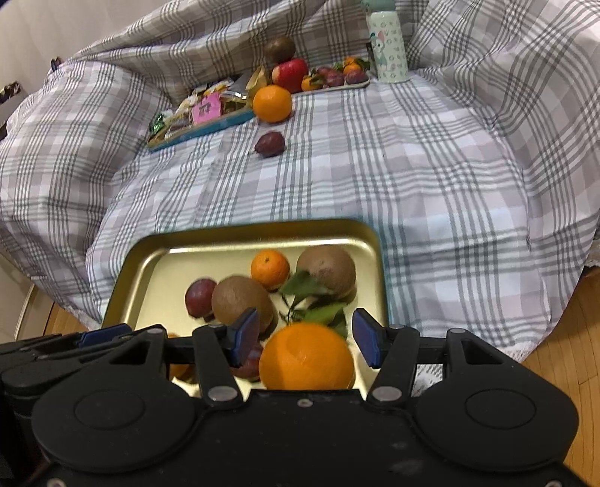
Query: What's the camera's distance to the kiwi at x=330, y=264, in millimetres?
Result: 239 mm
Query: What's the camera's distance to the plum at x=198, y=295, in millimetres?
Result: 261 mm
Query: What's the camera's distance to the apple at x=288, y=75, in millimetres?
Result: 476 mm
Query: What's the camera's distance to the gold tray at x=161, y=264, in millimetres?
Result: 334 mm
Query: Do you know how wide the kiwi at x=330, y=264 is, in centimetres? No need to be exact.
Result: 5 cm
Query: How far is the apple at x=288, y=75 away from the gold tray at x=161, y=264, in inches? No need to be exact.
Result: 16 in
